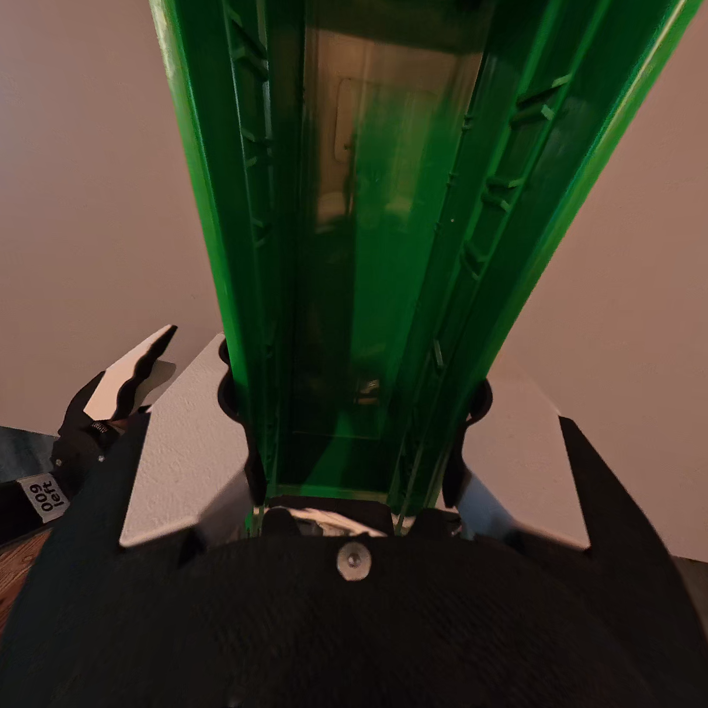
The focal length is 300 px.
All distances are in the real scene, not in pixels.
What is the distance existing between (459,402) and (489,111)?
111mm

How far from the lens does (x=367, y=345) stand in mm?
190

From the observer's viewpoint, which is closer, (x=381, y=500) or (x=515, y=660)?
(x=515, y=660)

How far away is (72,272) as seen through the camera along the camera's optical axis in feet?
1.263

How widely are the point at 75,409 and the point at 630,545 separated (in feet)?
1.116

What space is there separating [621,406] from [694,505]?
18.1cm

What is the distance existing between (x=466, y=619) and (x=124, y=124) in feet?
1.531

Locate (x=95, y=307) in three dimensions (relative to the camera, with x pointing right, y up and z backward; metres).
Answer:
(-0.347, 0.062, -0.400)

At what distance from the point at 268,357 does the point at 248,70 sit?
93 mm

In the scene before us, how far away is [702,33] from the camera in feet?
0.749

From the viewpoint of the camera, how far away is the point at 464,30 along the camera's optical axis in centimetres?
12.0

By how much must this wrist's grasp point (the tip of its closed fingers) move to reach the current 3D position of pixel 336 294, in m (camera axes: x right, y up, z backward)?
(-0.010, 0.020, -0.021)

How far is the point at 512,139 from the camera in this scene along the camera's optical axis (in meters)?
0.098

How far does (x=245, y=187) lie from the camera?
9.1cm

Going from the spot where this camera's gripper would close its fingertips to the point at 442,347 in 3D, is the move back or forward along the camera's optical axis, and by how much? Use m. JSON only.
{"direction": "back", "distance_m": 0.023}

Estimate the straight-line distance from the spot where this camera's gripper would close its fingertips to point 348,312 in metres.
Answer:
0.029

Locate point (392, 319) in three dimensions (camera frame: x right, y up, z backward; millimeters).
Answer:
(23, 21, -181)

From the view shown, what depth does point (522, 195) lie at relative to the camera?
0.087 meters

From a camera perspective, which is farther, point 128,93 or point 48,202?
point 48,202

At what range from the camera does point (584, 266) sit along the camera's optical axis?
0.976 ft

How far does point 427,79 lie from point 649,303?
0.325 meters

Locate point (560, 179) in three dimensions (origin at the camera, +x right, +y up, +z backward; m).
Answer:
(0.051, 0.043, -0.073)

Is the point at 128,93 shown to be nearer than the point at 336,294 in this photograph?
No

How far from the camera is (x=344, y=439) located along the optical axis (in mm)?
225

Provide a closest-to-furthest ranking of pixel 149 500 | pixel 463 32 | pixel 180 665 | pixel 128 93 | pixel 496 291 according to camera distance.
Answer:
pixel 180 665 → pixel 149 500 → pixel 496 291 → pixel 463 32 → pixel 128 93

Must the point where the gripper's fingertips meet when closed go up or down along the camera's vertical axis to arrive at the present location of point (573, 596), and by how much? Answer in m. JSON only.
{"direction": "down", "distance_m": 0.054}

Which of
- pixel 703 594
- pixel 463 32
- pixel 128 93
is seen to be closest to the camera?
pixel 463 32
